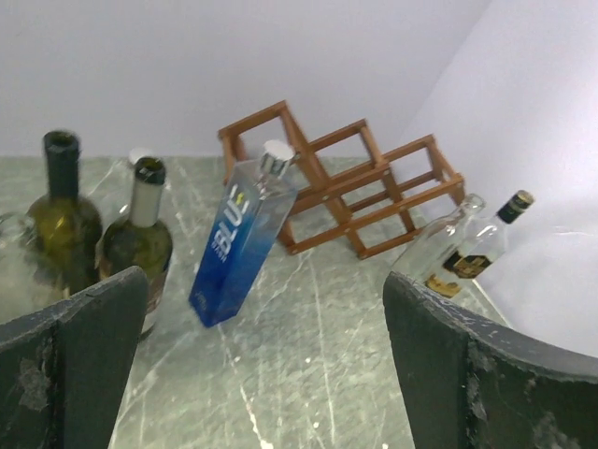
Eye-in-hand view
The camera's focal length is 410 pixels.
**Question:** If the wine bottle at (136, 240) and the blue bottle at (257, 201) were swept leftward together in the camera's view, which of the blue bottle at (257, 201) or the wine bottle at (136, 240) would be at the back, liable to be bumped from behind?
**Answer:** the blue bottle

**Question:** If the wine bottle at (136, 240) were pushed sideways toward the image's middle, would it go left or right?
**Answer:** right

